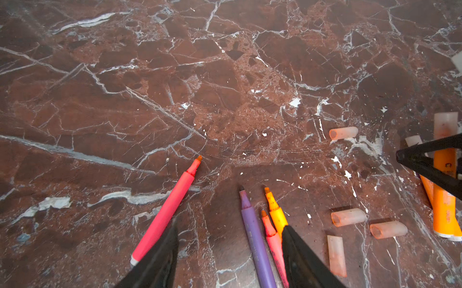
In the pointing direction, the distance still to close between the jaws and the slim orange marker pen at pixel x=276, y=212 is 7 cm.
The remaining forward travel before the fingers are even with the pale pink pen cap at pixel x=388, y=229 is 7 cm.
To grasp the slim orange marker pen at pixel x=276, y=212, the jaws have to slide right.
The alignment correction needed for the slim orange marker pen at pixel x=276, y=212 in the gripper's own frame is 6 cm right and 6 cm down.
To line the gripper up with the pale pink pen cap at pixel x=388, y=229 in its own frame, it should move 19 cm right and 9 cm down.
